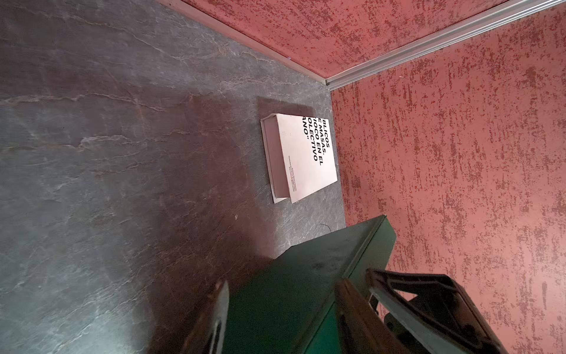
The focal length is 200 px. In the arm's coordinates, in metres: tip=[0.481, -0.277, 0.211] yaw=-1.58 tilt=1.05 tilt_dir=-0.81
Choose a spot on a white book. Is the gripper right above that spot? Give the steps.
White book: at (297, 142)
Where the gripper would land: (138, 247)
Offset right in the image ≈ 0.240 m
Offset up in the image ≈ 0.166 m
Image right, in the arm's axes = (cos(yaw), sin(yaw)) = (cos(-1.58), sin(-1.58)) = (-0.009, -1.000)
Image up, in the arm's axes = (-sin(yaw), cos(yaw)) = (1.000, -0.009)
Move = offset right × image right + offset up × image up = 0.240 × (-0.009, -1.000) + 0.166 × (1.000, -0.009) = (0.164, -0.241) m
New position = tip + move = (0.481, -0.277) + (0.164, -0.241) = (0.645, -0.518) m
Length of the move = √(0.164² + (-0.241)²) = 0.292 m
Lined up (within 0.02 m)? 0.292 ≥ 0.02, so no
